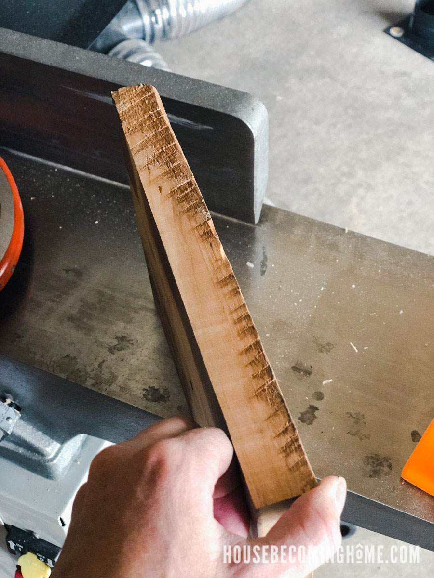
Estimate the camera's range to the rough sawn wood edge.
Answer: The picture puts the rough sawn wood edge at a depth of 386mm.
